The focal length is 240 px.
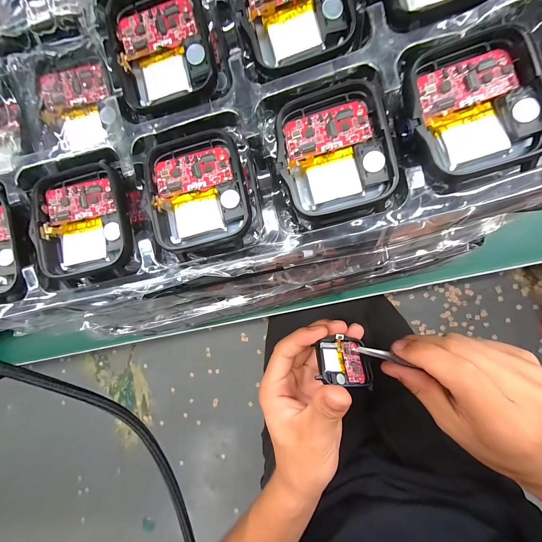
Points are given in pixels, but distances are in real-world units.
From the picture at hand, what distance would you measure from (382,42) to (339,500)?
423mm

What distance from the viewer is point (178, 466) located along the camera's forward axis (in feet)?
3.076

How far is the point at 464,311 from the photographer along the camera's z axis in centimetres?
85.7

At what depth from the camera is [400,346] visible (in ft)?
0.567

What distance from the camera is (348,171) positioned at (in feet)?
0.286

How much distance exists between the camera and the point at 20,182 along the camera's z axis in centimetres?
9.7

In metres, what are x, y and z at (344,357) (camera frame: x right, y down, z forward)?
(0.058, 0.068, 0.188)

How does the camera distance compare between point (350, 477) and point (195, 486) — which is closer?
point (350, 477)

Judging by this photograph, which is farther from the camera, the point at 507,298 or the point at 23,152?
the point at 507,298

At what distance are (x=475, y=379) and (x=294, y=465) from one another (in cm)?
14.1

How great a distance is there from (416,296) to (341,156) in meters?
0.939

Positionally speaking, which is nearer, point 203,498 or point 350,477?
point 350,477

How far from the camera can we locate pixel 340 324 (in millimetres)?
194

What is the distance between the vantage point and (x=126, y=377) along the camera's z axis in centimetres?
97.3

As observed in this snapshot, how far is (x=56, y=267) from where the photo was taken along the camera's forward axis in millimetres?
97

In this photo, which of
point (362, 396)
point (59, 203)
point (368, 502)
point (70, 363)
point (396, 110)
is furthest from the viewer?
point (70, 363)

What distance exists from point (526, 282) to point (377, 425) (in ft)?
3.106

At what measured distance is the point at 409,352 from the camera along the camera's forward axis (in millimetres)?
164

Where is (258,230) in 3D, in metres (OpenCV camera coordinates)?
(-0.005, -0.016, 0.095)

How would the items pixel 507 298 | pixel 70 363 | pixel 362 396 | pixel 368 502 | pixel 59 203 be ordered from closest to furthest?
pixel 59 203, pixel 368 502, pixel 362 396, pixel 507 298, pixel 70 363

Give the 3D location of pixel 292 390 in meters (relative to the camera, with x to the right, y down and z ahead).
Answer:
(0.019, 0.103, 0.206)

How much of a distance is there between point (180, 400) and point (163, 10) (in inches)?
43.91

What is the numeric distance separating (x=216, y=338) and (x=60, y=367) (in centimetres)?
68.6
